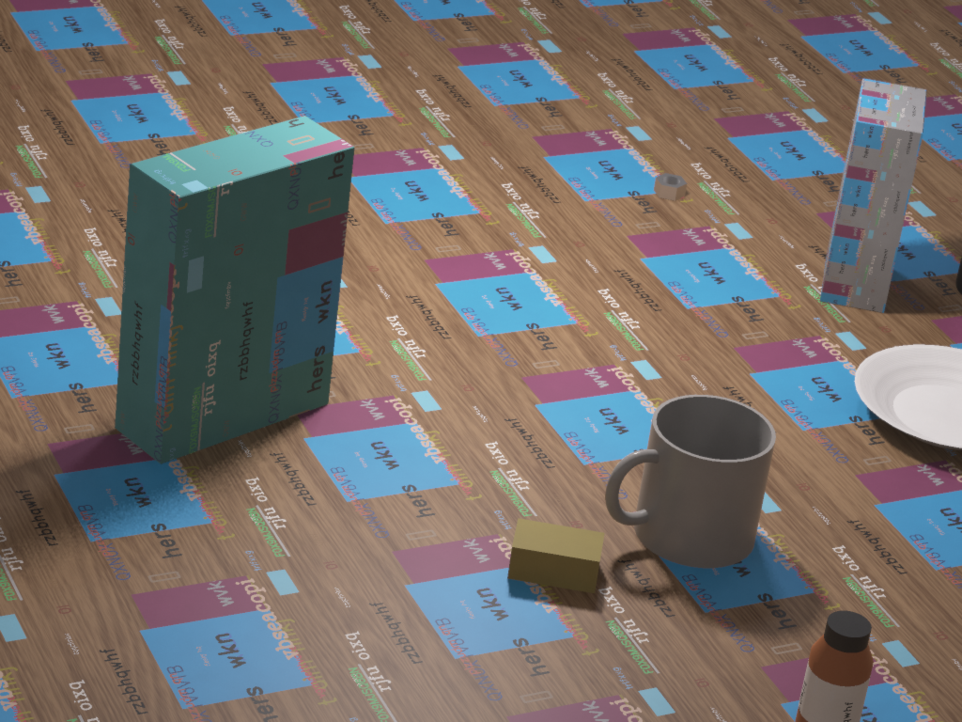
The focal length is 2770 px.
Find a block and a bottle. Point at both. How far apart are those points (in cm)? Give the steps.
Block: at (555, 556), depth ≈ 198.9 cm
Bottle: at (837, 671), depth ≈ 184.7 cm
Gap across the image ≈ 19.6 cm
Depth gap = 198.9 - 184.7 = 14.2 cm
Distance = √(gap across the image² + depth gap²) = √(19.6² + 14.2²) = 24.2 cm
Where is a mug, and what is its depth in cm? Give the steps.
Pixel: (698, 490)
Opposite edges: (671, 560), (704, 394)
Apparent size = √((704 - 671)² + (560 - 394)²) = 169 px
Physical size ≈ 12.9 cm
Depth = focal length × physical size / apparent size = 2770 × 12.9 / 169 = 211.4 cm
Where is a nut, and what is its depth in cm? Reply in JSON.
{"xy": [670, 186], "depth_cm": 254.5}
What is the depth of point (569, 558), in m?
1.989
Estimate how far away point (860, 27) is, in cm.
295.0
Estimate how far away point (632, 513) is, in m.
2.047
